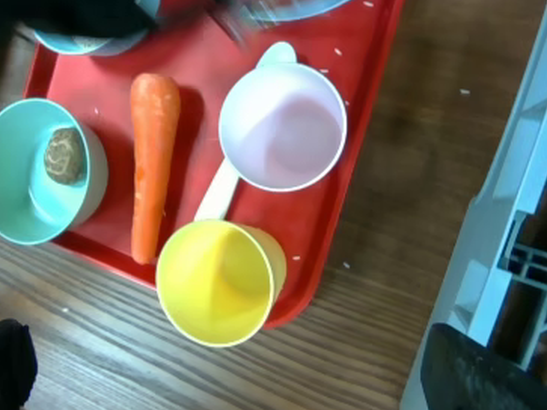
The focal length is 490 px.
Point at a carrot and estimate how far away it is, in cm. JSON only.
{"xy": [155, 97], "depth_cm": 36.8}
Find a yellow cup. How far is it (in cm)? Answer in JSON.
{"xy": [222, 267], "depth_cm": 36.5}
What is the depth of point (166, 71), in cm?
40.9
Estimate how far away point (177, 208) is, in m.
0.40
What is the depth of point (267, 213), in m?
0.37
